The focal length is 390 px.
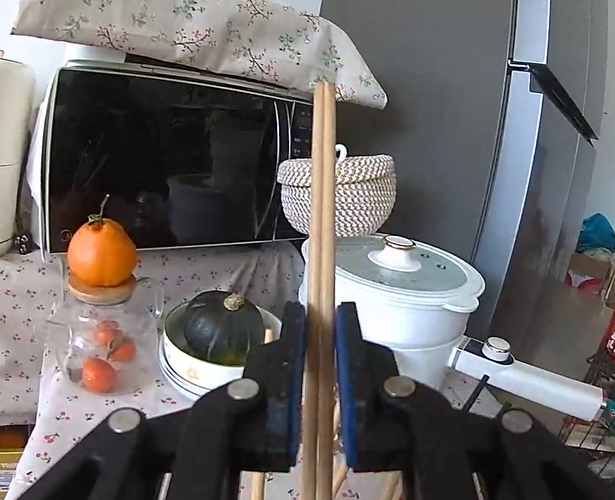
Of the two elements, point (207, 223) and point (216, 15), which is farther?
point (207, 223)

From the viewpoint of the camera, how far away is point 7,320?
0.43 metres

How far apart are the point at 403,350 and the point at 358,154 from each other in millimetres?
532

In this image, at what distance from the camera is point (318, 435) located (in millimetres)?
116

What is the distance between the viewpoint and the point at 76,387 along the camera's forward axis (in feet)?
1.22

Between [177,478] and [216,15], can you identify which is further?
[216,15]

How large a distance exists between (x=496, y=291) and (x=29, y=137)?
81.5 centimetres

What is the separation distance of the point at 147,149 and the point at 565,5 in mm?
795

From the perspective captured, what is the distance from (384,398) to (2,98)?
571mm

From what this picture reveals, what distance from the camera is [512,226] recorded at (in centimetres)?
57.9

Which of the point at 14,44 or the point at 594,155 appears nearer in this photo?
the point at 14,44

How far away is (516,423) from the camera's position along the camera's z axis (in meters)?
0.06

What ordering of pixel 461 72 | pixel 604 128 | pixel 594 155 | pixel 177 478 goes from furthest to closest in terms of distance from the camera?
pixel 604 128, pixel 594 155, pixel 461 72, pixel 177 478

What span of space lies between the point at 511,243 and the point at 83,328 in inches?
24.88

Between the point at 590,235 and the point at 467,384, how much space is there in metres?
2.20

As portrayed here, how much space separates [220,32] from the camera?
445mm

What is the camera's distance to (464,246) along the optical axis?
0.65 meters

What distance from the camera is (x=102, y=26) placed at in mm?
336

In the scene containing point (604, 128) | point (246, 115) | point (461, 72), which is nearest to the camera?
point (246, 115)

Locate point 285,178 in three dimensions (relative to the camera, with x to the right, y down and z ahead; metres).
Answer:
(-0.030, -0.094, 0.504)

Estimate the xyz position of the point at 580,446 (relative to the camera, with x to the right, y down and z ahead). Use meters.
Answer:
(0.411, 0.315, 0.421)

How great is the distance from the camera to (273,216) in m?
0.65

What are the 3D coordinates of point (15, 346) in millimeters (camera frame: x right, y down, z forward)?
(-434, 154, 438)
